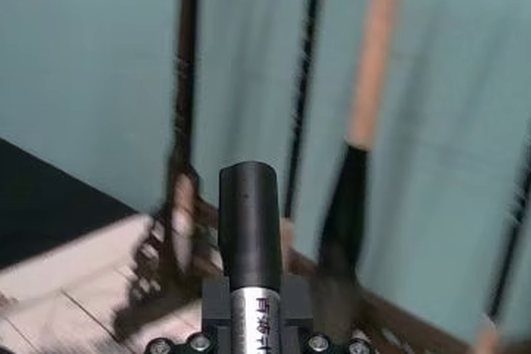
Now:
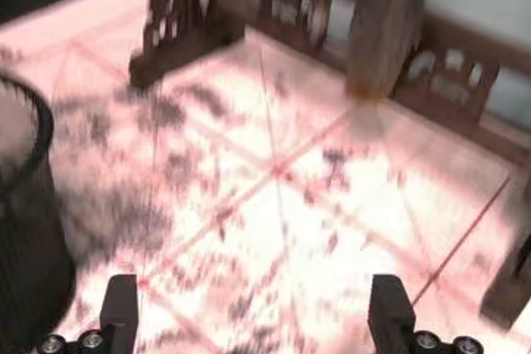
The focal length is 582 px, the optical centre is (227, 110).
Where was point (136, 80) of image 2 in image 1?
[116, 333]
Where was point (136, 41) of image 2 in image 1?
[120, 294]
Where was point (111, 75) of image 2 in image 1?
[93, 326]
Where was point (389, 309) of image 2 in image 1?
on the gripper
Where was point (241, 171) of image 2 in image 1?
out of view
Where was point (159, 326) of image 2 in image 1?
out of view
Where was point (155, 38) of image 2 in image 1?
[138, 293]
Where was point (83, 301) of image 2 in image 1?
out of view
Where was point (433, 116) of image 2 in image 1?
out of view
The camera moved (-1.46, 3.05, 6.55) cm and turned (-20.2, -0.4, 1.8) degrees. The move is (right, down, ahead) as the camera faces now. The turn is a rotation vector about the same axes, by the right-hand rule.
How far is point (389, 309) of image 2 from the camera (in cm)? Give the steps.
Match in image 1: it moves with the camera, so can't triangulate
Depth by eye ≈ 15.5 cm
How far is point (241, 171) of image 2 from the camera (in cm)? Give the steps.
Match in image 1: out of view, so can't triangulate
Depth by eye ≈ 34.0 cm
